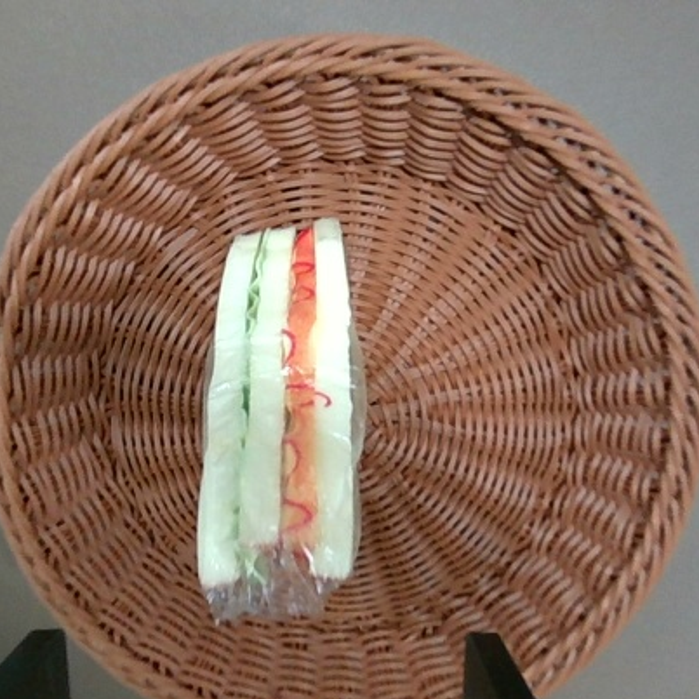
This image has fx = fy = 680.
In the end effector's own frame, reaching the basket seen at [524, 418] takes a move of 104 mm right, 32 mm up and 146 mm forward.
